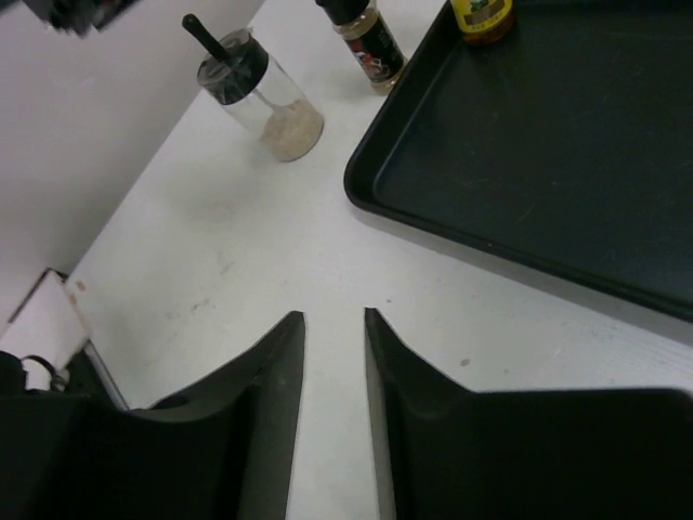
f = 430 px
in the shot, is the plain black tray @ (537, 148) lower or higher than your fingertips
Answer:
higher
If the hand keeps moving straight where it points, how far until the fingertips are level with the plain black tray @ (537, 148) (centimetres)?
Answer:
about 16.8 centimetres
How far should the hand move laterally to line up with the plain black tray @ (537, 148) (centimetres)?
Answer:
13.7 centimetres to the right
